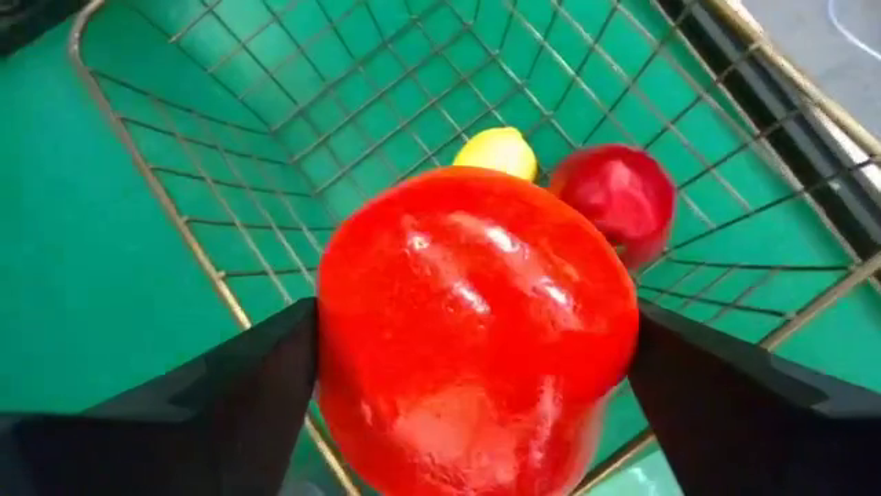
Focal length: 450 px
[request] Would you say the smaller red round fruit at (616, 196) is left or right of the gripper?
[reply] right
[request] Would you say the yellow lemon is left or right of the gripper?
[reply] right
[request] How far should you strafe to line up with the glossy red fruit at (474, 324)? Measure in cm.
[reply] left: 0.4 centimeters
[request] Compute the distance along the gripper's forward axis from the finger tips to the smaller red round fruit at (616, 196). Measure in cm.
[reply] ~11.6 centimeters
